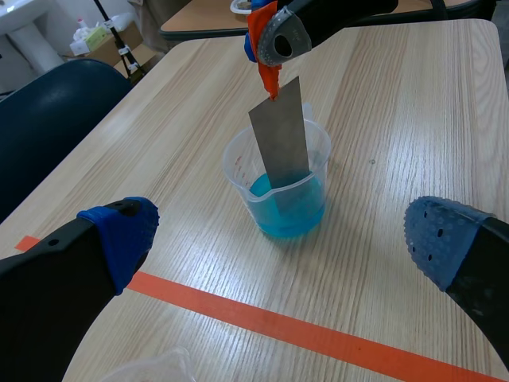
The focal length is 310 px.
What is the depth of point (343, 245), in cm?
29.0
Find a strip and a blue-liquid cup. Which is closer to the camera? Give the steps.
Strip: at (380, 358), depth: about 22.5 cm
Blue-liquid cup: at (287, 211), depth: about 27.0 cm
Comparison: 22.5 < 27.0
Answer: strip
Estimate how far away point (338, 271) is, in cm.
27.5
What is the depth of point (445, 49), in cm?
44.9
